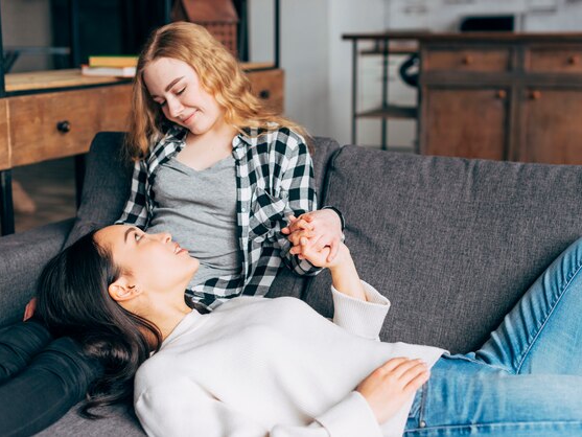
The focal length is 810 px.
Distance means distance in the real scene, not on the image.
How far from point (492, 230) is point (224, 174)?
23.4 inches

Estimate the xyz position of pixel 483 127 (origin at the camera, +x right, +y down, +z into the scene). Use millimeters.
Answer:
(1015, -482, 4249)

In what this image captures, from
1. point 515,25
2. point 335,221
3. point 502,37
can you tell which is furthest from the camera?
point 515,25

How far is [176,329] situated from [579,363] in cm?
75

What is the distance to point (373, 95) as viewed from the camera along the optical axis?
6.07 m

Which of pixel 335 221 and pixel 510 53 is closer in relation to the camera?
pixel 335 221

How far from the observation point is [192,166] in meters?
1.84

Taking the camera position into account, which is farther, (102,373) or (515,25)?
(515,25)

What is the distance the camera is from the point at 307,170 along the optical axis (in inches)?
70.7

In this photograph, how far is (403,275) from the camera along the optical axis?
1700 mm

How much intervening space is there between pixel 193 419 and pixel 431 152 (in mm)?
3308

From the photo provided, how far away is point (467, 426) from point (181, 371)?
0.47 meters

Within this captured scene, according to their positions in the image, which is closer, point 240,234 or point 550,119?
point 240,234

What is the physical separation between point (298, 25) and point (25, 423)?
4.69 metres

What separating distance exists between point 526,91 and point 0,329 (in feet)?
10.1

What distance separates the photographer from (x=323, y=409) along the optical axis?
1304mm

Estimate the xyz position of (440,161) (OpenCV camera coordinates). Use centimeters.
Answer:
(34, -13, 181)

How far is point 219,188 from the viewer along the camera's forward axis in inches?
70.4

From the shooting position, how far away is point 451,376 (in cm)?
137

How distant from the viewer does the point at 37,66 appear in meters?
5.97

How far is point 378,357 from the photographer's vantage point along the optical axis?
4.53 feet

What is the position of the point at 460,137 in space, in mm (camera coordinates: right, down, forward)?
(901, -431, 4288)

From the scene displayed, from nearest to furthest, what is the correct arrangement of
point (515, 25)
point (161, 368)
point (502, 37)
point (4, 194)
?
point (161, 368) → point (4, 194) → point (502, 37) → point (515, 25)
